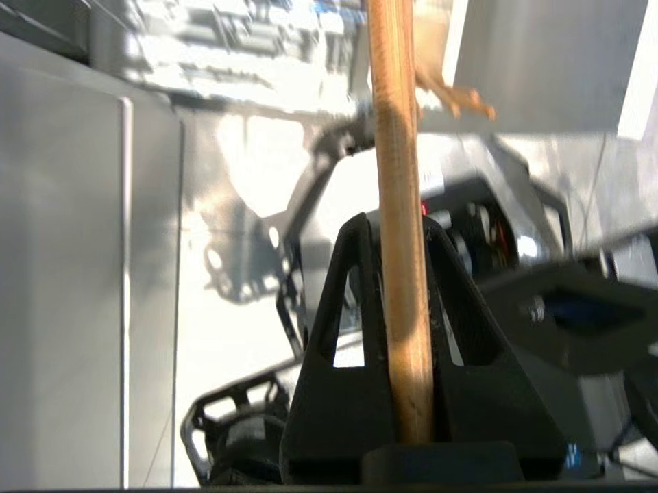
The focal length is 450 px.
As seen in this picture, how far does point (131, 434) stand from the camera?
1.972 feet

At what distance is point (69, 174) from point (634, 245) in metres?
0.585

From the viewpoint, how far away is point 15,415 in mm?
323

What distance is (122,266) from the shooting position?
524 mm

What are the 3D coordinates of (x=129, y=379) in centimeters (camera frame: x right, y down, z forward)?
(-25.6, 17.2, 58.4)

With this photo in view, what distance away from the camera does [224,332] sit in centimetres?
105.7

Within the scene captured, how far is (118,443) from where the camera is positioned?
1.800ft

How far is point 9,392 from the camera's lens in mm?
313

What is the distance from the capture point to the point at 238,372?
1.094 m

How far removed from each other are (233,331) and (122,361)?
51.8 centimetres

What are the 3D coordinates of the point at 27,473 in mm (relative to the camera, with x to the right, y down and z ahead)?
(-229, 173, 345)

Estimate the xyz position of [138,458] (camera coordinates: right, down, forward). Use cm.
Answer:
(-26.8, 30.0, 63.5)

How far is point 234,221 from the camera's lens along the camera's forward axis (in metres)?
0.997

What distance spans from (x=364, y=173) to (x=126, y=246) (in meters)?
0.403

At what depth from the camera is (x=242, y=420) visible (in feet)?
1.554

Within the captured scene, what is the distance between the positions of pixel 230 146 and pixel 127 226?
18.23 inches
